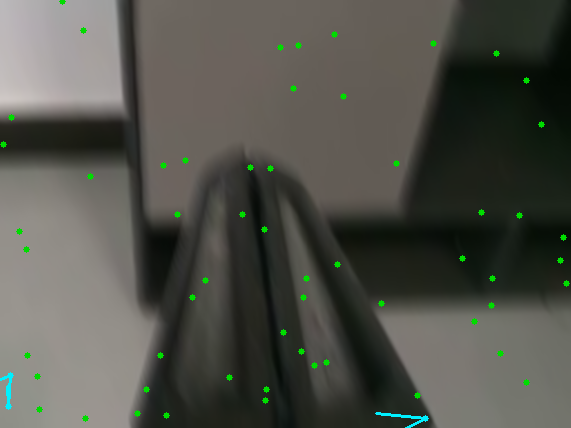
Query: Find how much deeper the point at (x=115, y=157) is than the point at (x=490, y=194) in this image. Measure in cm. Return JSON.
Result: {"result_cm": 14.0}
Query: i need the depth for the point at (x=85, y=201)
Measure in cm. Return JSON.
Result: {"result_cm": 66.4}
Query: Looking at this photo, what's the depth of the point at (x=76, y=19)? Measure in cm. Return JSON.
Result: {"result_cm": 61.6}
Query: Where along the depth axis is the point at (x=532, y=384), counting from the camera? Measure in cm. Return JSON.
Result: {"result_cm": 59.8}
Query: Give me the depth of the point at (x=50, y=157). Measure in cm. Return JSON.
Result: {"result_cm": 69.4}
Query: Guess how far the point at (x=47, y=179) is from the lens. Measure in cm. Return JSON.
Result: {"result_cm": 68.0}
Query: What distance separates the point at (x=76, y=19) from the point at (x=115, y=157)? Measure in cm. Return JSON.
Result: {"result_cm": 14.9}
